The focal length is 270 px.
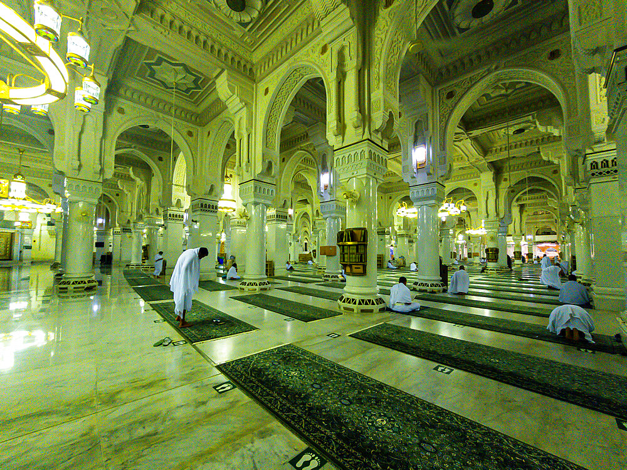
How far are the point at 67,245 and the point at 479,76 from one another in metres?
11.1

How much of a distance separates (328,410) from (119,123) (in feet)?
31.7

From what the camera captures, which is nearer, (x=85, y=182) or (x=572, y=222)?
(x=85, y=182)

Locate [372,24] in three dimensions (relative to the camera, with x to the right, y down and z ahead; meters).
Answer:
(1.14, -4.10, 5.20)

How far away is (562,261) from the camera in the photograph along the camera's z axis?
524 inches

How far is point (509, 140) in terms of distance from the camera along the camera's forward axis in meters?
11.5

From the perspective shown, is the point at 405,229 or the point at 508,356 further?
the point at 405,229

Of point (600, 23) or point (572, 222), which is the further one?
point (572, 222)

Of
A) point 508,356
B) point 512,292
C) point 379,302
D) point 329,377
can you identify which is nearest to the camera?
point 329,377

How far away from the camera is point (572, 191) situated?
8648 mm

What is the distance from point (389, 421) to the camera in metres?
1.66

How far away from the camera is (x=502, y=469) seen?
129cm

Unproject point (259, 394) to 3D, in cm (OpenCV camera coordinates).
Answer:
(-39, 115, 193)

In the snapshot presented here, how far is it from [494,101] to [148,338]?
11348 mm

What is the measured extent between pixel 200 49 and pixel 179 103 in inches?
131

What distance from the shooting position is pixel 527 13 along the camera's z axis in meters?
5.75

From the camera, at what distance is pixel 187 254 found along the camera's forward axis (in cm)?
380

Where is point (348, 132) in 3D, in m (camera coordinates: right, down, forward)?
(0.68, -1.96, 5.10)

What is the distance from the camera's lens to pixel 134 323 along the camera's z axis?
371 cm

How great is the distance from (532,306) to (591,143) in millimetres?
3349

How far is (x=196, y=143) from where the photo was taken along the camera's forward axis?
31.9 feet

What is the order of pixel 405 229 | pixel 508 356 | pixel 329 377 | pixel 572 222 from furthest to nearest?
pixel 405 229 > pixel 572 222 > pixel 508 356 > pixel 329 377

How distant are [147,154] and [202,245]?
5.53 metres
